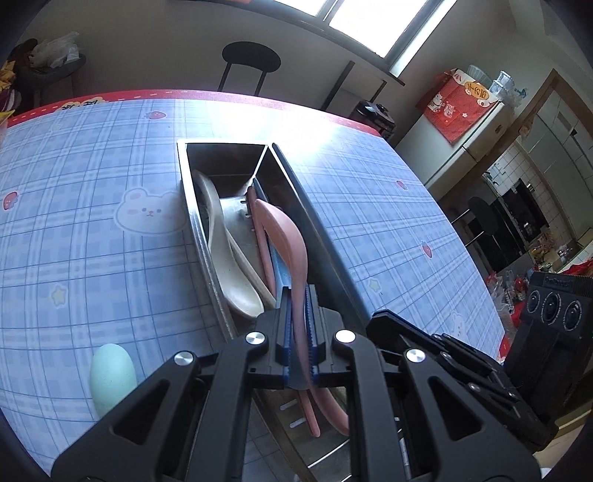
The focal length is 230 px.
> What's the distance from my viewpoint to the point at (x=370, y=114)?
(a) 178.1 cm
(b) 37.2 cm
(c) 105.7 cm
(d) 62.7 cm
c
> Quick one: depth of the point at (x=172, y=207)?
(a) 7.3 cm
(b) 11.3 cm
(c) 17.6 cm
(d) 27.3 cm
c
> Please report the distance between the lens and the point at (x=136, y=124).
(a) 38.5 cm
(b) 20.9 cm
b
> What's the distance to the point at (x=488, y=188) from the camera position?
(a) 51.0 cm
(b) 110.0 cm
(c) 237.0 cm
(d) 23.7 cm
c
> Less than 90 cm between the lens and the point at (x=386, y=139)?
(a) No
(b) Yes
a
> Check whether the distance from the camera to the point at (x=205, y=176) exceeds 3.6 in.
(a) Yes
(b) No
a
